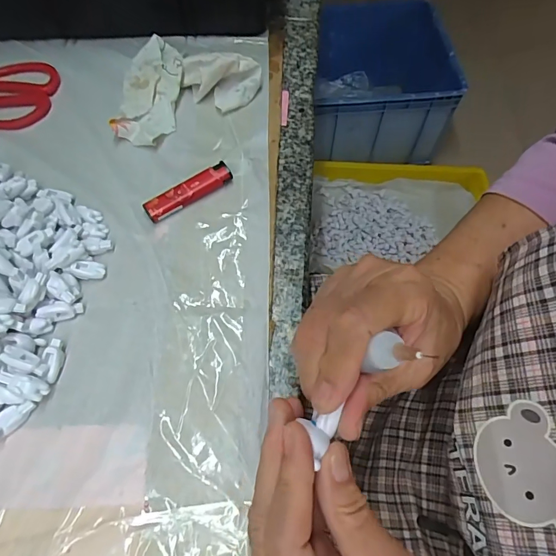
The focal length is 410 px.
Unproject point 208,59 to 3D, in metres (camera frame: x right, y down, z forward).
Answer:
(-0.064, -0.200, 0.376)

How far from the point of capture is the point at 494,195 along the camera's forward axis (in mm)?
306

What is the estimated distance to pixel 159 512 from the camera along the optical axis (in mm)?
235

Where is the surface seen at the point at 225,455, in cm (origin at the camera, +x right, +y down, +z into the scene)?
(-3.2, 10.8, 25.1)

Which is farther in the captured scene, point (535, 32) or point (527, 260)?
point (535, 32)

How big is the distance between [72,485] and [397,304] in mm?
216

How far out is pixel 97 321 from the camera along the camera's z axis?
0.963 feet

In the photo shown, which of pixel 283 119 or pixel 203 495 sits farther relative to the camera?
pixel 283 119

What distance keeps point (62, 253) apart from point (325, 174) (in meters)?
1.04

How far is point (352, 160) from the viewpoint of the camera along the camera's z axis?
1219 millimetres

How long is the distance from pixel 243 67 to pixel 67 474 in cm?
35.7

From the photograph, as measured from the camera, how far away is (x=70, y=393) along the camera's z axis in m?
0.27

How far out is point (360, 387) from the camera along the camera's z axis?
0.622ft

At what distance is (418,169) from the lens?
1.22 metres

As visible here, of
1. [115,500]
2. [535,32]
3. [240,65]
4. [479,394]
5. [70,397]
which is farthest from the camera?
[535,32]

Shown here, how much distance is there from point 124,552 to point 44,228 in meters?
0.22

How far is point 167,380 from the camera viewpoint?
270mm

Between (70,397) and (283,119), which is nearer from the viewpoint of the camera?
(70,397)

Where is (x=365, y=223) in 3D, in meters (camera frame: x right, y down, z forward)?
(0.251, -0.157, 1.182)

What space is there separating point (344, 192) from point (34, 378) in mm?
1108

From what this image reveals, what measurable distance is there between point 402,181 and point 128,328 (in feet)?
3.66

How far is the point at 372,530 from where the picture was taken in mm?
168

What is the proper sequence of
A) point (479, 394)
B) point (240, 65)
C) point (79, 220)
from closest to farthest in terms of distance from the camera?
point (479, 394) → point (79, 220) → point (240, 65)
